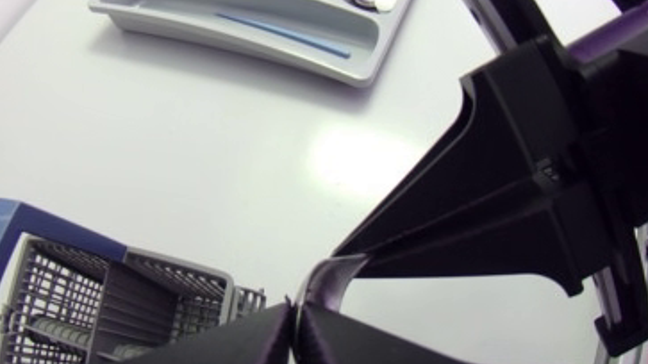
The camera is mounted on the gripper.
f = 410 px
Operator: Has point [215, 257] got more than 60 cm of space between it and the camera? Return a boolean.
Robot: false
